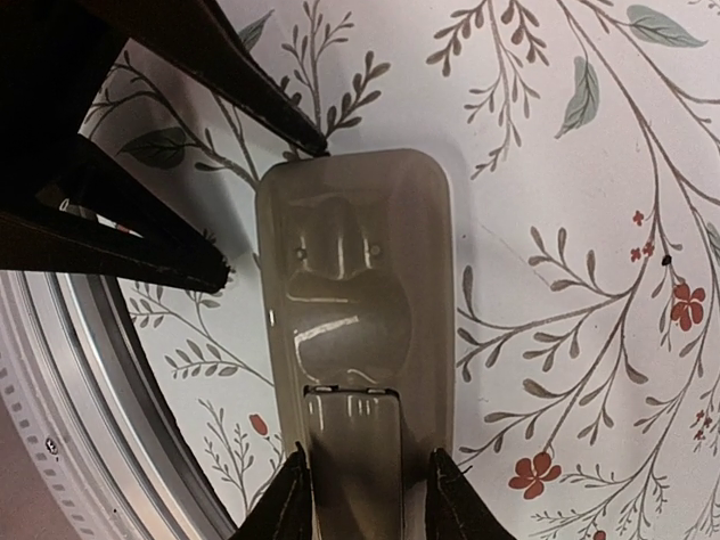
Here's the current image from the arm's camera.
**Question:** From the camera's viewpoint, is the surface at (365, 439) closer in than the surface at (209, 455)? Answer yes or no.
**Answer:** yes

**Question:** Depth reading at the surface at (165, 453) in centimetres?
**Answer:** 14.4

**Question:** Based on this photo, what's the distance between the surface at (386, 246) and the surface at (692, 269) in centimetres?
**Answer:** 9.6

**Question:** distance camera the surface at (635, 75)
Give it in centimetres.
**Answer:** 8.6

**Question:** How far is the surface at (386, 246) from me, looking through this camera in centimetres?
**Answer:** 8.4

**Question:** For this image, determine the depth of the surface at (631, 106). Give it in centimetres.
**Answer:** 8.8

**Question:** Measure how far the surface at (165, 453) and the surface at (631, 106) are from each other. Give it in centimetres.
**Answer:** 21.7

